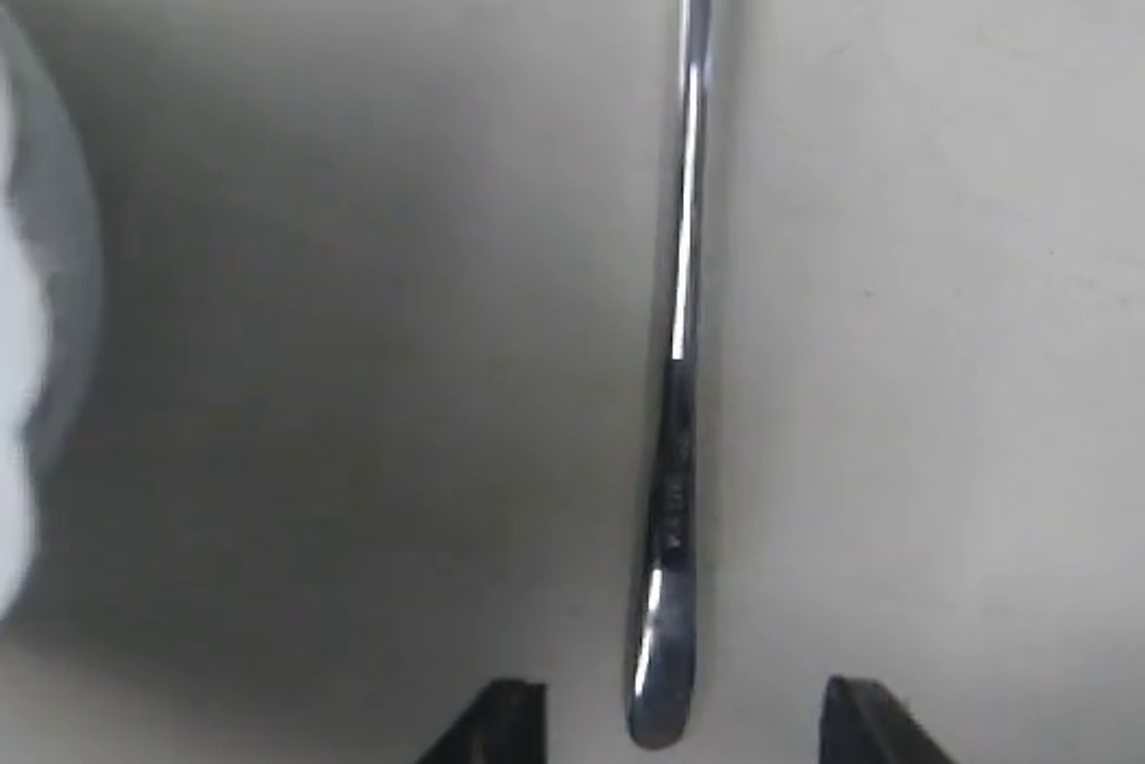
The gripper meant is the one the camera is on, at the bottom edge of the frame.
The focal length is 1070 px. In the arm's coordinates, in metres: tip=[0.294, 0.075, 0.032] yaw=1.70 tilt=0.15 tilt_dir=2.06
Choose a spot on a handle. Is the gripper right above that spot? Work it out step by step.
Handle: at (673, 432)
Where the gripper would land: (643, 589)
Offset right in the picture ≈ 0.004 m
Offset up in the picture ≈ 0.025 m
Picture right, in the arm's axes = (cos(yaw), sin(yaw)) = (cos(1.70), sin(1.70)) = (-0.129, 0.992)
Picture up, in the arm's axes = (-sin(yaw), cos(yaw)) = (-0.992, -0.129)
Move = offset right × picture right + offset up × picture up = 0.004 × (-0.129, 0.992) + 0.025 × (-0.992, -0.129) = (-0.025, 0.001) m
Goal = tip + move = (0.294, 0.075) + (-0.025, 0.001) = (0.269, 0.076) m
Length of the move = √((-0.025)² + 0.001²) = 0.025 m
Lined up (within 0.02 m)? 0.025 ≥ 0.02, so no
